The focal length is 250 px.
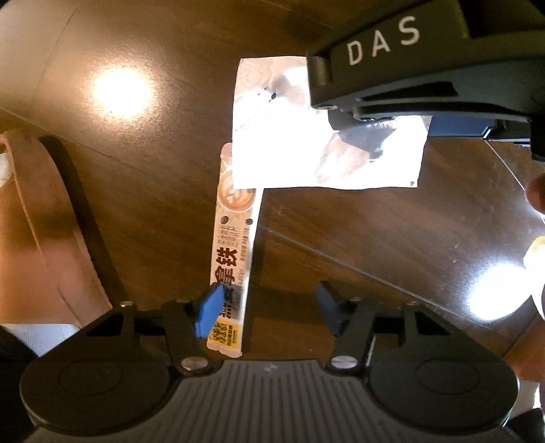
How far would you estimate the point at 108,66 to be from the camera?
12.5 cm

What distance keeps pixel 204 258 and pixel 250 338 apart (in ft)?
0.239

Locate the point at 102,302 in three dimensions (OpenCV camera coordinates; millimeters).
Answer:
(-129, 59, 159)

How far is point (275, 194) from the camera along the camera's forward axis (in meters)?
0.152

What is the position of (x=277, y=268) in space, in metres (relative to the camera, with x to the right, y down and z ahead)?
(0.005, 0.027, 0.166)

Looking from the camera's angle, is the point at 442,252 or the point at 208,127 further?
the point at 442,252

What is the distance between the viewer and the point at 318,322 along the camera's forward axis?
178 mm

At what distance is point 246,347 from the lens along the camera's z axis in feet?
0.608

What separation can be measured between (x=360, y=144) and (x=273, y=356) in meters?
0.169

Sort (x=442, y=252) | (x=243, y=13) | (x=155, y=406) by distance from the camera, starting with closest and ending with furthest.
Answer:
(x=155, y=406), (x=243, y=13), (x=442, y=252)

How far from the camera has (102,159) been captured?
0.473 feet

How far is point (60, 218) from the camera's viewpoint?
0.480 ft

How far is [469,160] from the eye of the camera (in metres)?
0.144

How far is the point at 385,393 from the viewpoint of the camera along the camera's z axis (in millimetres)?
45

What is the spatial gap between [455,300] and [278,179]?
188 mm

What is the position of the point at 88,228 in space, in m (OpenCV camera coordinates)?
(-0.137, 0.002, 0.158)

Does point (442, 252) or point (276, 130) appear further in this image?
point (442, 252)

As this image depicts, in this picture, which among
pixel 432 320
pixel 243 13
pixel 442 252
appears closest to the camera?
pixel 432 320

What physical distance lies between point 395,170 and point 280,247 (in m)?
0.090

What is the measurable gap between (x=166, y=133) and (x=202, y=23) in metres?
0.078

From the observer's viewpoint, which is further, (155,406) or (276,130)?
(276,130)

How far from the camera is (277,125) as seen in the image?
0.136m

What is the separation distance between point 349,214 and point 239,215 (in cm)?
6.8
